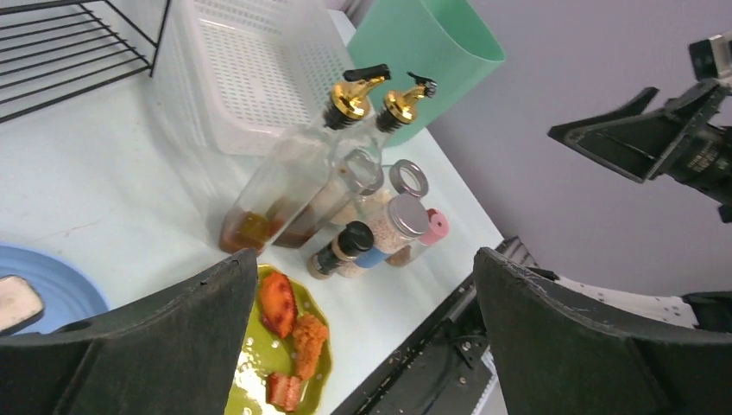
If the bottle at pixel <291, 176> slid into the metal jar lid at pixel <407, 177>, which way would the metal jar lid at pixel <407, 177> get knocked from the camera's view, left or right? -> Right.
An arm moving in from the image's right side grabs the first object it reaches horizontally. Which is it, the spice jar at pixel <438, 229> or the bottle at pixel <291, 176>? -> The spice jar.
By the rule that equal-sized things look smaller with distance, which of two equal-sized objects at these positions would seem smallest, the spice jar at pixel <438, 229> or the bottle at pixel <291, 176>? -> The spice jar.
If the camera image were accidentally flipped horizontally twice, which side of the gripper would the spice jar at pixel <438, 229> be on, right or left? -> Right.
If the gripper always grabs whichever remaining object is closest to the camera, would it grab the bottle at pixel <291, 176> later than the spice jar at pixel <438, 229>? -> No.
